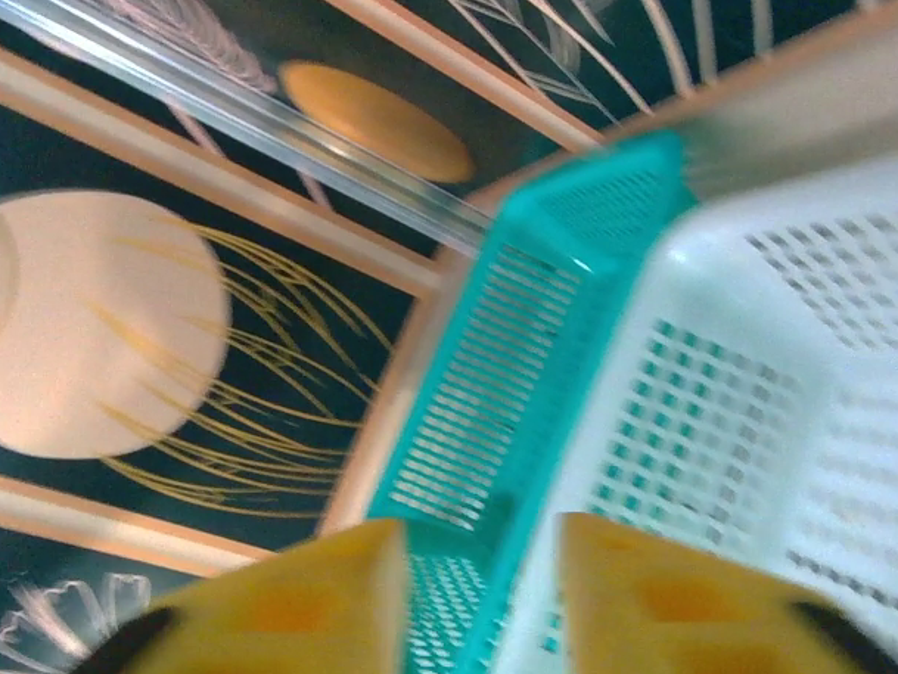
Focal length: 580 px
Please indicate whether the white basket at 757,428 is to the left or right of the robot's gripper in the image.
right

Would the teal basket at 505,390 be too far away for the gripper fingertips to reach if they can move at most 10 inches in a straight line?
yes

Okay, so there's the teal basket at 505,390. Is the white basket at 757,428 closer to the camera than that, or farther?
closer

